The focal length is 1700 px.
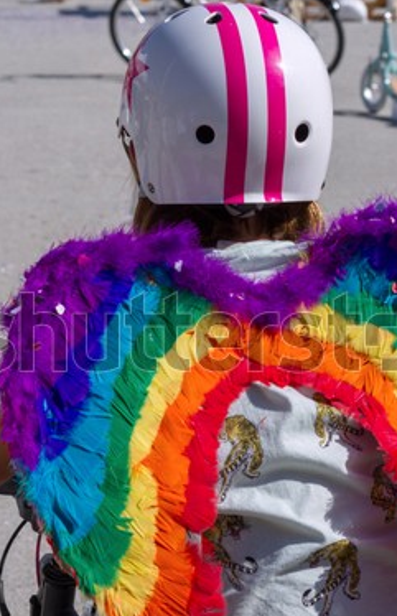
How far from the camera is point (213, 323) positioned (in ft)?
6.71

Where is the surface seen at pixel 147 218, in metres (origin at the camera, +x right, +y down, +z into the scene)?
(-0.07, -0.12, 2.26)

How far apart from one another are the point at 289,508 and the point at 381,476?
0.13 meters

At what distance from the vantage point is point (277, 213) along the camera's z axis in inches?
88.0

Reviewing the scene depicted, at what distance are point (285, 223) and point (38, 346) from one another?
415 millimetres

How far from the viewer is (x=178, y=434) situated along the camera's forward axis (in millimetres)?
2016

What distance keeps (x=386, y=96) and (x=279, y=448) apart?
11.0 m

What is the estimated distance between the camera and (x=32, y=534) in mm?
5063

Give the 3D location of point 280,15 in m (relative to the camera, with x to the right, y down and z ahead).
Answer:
(0.11, -0.39, 2.29)

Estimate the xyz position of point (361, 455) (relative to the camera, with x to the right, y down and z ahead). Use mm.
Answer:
(195, 177, 2027)

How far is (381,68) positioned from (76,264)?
34.9 ft

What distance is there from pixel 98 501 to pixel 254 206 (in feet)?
1.49

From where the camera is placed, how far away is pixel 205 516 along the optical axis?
6.48ft

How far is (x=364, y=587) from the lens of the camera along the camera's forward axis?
201 centimetres

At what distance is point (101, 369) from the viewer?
2.02 metres

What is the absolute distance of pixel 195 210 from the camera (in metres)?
2.23

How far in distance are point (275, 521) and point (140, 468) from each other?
0.58 ft

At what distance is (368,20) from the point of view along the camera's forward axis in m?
19.4
